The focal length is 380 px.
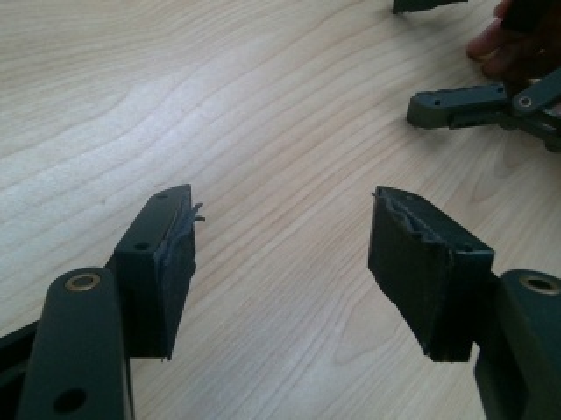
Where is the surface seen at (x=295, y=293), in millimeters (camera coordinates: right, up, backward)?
(5, -33, -151)

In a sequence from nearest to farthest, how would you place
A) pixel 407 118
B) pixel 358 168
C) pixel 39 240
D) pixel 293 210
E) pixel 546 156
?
pixel 39 240 → pixel 293 210 → pixel 358 168 → pixel 407 118 → pixel 546 156

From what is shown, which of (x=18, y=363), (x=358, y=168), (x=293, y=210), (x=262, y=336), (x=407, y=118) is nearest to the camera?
(x=18, y=363)

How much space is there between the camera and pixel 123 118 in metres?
0.132

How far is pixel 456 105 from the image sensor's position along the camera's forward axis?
0.189 meters

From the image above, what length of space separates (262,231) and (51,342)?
0.331ft

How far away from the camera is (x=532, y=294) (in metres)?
0.068

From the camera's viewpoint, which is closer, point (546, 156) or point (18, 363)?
point (18, 363)

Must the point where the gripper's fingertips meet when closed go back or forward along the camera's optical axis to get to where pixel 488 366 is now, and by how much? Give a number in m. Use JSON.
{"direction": "back", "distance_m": 0.039}

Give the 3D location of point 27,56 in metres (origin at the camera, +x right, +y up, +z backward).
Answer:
(-0.085, 0.052, -0.120)

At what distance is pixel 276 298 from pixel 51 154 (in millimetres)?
94

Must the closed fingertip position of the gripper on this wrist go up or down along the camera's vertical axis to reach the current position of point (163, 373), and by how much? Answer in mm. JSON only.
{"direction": "down", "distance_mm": 51}

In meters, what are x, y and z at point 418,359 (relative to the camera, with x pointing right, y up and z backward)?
(0.061, -0.067, -0.175)

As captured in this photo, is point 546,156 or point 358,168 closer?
point 358,168

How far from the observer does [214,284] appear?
135 mm

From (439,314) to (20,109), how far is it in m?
0.132

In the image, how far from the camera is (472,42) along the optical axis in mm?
256

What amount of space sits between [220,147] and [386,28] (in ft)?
0.443

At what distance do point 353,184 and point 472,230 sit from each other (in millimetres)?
82

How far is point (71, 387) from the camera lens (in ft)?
0.152

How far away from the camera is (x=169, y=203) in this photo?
0.093 metres

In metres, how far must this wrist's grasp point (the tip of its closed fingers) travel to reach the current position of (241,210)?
0.038

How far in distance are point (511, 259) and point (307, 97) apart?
0.494 feet

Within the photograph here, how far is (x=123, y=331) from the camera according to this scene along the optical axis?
59 millimetres

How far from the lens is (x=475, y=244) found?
75 mm

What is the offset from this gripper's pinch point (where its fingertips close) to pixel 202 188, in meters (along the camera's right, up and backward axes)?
(-0.029, 0.010, -0.030)
